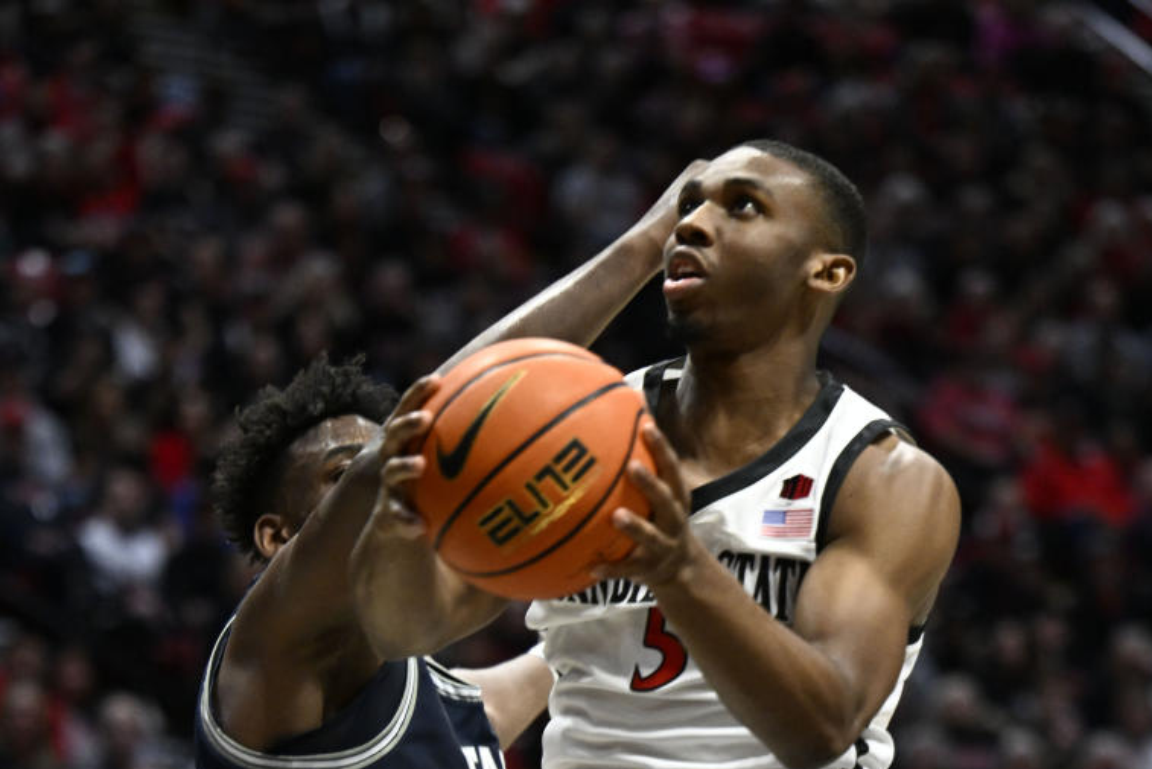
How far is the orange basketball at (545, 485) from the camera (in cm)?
719.5
